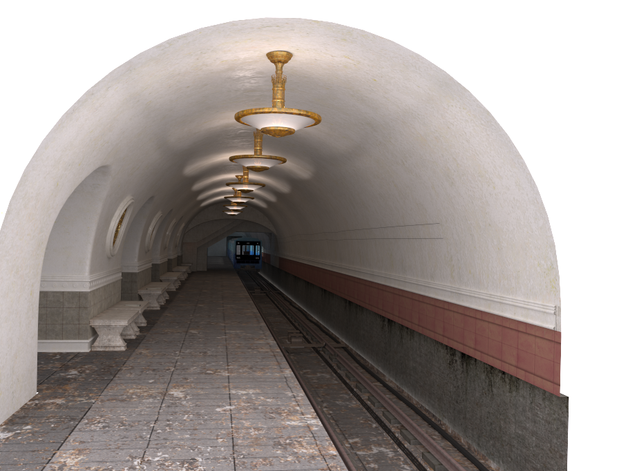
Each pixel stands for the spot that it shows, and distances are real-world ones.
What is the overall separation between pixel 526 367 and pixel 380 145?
417 cm

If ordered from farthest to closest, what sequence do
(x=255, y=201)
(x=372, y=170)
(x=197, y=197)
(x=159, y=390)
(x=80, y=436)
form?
1. (x=255, y=201)
2. (x=197, y=197)
3. (x=372, y=170)
4. (x=159, y=390)
5. (x=80, y=436)

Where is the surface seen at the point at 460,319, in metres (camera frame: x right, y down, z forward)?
(2.14, 1.23, 8.99)

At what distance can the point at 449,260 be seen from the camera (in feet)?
30.7

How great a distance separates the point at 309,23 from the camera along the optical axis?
6107mm

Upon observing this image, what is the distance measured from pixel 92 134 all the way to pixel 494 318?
5381mm

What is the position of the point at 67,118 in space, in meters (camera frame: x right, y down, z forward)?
(-2.34, -1.11, 5.79)

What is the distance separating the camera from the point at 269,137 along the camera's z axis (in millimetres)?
12752

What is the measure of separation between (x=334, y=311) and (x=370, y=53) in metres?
13.2

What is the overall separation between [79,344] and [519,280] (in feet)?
22.3

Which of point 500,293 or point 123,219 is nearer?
point 500,293

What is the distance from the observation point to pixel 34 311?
6.95 meters

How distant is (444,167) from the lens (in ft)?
27.0

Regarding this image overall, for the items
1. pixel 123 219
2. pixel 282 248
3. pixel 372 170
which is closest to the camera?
pixel 372 170

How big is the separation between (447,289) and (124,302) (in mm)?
6803

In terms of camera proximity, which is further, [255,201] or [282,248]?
[282,248]

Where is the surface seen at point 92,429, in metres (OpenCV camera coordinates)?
(-2.13, 1.86, 5.82)

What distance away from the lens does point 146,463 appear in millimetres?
4955

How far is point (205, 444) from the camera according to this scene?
5.47m

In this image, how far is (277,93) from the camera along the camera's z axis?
23.1 ft

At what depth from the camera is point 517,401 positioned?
7.46m

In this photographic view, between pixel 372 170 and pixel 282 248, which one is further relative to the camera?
pixel 282 248

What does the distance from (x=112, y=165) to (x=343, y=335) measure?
1043 centimetres
